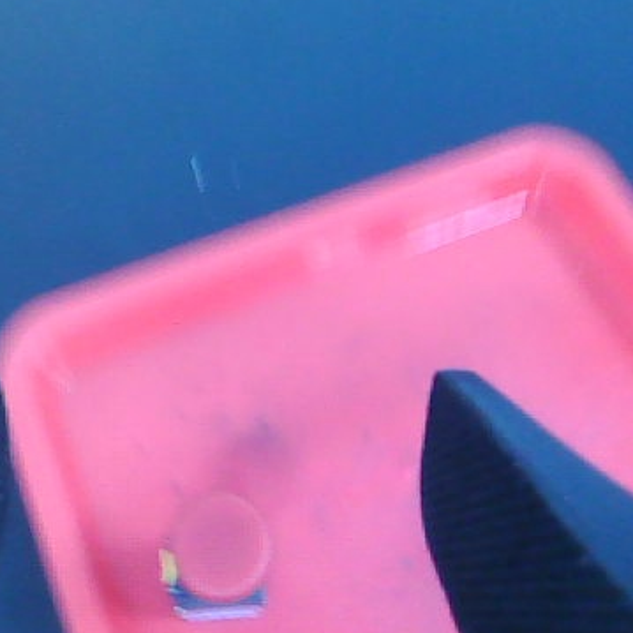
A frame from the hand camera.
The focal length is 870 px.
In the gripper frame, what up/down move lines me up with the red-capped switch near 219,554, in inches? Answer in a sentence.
The up/down offset of the red-capped switch near 219,554 from the tool axis, in the tool frame, is 7 inches down.

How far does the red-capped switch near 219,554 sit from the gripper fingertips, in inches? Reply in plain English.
Straight-line range from the fingertips to the red-capped switch near 219,554: 9 inches.

